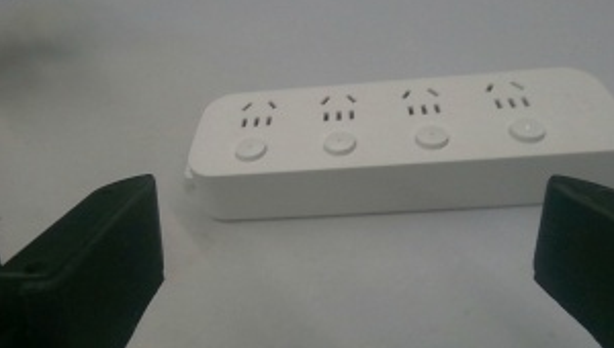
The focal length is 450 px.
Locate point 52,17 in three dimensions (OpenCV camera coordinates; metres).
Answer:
(-0.260, -0.160, 0.443)

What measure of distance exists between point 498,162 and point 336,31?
0.680 feet

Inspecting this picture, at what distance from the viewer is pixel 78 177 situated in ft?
0.83

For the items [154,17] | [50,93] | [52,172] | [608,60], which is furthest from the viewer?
[154,17]

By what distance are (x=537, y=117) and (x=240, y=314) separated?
0.520 ft

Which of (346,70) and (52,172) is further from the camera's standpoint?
(346,70)

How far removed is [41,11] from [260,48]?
27.8 cm

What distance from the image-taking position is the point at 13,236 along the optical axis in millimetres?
225

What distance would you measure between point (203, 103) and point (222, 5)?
0.547 ft

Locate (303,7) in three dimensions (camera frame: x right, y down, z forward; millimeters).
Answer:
(-3, -150, 399)

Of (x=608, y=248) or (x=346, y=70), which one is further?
(x=346, y=70)

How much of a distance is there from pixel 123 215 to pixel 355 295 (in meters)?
0.13

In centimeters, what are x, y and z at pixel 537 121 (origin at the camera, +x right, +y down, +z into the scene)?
(10.3, -2.3, 20.0)

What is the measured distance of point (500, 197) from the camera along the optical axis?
0.667 ft

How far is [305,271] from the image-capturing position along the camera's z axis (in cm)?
19.4

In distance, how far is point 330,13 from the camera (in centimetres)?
38.3

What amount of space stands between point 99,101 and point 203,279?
185 millimetres

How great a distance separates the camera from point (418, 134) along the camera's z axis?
20.3 centimetres

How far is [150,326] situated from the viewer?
181mm

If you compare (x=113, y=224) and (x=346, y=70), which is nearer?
(x=113, y=224)

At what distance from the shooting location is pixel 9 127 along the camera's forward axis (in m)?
0.30

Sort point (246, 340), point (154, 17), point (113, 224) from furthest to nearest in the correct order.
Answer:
point (154, 17) > point (246, 340) > point (113, 224)

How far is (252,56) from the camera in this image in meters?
0.34
